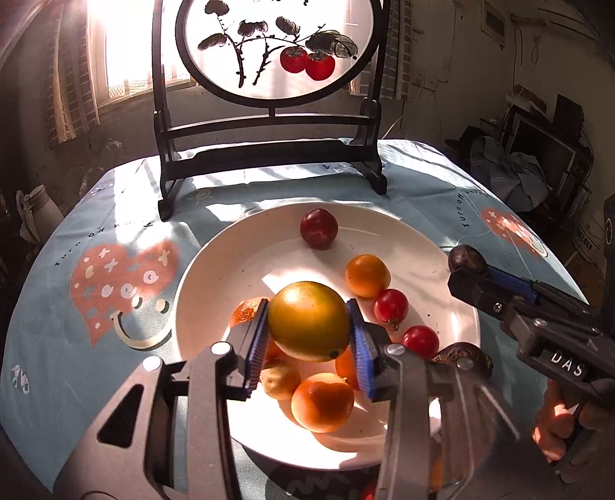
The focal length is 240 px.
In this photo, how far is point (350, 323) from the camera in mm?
104

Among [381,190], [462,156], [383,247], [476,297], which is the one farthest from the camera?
[462,156]

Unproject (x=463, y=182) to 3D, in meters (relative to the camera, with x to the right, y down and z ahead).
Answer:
(0.331, -0.131, 0.412)

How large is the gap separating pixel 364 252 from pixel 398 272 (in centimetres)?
4.4

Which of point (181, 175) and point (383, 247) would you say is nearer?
point (383, 247)

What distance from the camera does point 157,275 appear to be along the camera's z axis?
0.214m

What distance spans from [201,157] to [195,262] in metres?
0.217

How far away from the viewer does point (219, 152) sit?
0.337 meters

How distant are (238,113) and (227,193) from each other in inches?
26.37

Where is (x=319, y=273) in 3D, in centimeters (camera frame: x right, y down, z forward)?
(1.2, 2.9, 23.2)

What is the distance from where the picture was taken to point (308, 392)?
0.376 ft

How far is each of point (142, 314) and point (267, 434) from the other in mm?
159

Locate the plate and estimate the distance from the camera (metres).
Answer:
[215, 269], 0.207 metres

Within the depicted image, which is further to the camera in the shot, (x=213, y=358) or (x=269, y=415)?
(x=269, y=415)

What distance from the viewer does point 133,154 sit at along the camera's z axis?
0.759 meters

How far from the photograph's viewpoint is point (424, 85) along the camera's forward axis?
0.877 m

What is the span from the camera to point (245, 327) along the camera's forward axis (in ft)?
0.311

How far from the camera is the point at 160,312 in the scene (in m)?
0.185
